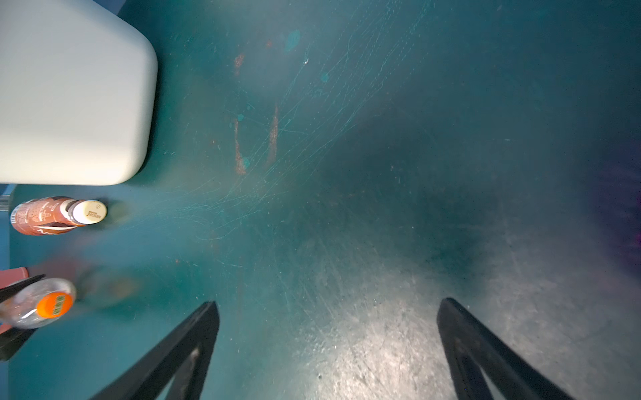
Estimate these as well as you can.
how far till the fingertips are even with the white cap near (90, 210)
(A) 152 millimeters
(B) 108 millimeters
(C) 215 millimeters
(C)

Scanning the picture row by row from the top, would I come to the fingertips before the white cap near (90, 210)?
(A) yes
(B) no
(B)

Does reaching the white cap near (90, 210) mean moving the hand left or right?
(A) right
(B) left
(B)

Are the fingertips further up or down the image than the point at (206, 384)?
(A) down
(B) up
(B)

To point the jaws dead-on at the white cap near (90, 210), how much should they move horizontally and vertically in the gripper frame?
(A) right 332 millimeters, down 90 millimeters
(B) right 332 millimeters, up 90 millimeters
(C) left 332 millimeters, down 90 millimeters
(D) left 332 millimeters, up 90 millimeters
(C)

